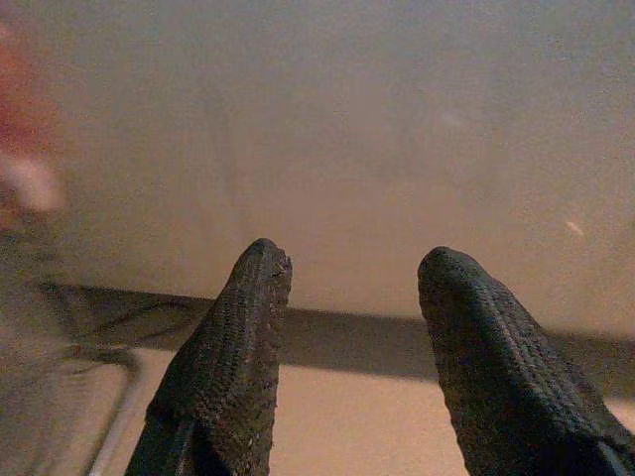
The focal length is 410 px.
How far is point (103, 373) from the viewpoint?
786 millimetres

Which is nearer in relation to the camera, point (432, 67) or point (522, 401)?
point (522, 401)

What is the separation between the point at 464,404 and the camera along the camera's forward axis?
0.244 ft

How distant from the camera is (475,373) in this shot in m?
0.07

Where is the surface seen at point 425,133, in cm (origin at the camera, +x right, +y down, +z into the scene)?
(13.3, -13.2, 50.9)

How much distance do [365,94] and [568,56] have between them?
0.21m

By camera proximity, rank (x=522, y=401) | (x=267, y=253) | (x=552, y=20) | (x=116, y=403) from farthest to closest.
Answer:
1. (x=116, y=403)
2. (x=552, y=20)
3. (x=267, y=253)
4. (x=522, y=401)

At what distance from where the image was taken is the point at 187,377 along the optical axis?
0.06 metres

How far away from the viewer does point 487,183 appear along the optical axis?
1.761ft

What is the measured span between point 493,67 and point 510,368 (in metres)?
0.44

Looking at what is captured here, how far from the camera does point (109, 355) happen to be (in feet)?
2.71

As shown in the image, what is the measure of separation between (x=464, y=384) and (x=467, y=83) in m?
0.44

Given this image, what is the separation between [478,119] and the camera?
47.1 cm

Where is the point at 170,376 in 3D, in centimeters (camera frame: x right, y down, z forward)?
(-2.3, 2.1, 6.2)

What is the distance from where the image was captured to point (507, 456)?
0.199 feet

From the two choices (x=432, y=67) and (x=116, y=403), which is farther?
(x=116, y=403)

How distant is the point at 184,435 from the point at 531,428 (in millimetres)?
48

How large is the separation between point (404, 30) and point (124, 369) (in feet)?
2.54

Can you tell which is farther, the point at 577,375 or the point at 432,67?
the point at 432,67

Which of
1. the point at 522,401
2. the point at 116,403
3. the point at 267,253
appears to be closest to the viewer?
the point at 522,401

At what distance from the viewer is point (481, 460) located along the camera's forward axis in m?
0.07

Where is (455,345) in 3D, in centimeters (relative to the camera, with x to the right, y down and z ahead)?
(2.7, 2.1, 7.9)

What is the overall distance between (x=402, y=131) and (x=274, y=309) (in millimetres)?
474
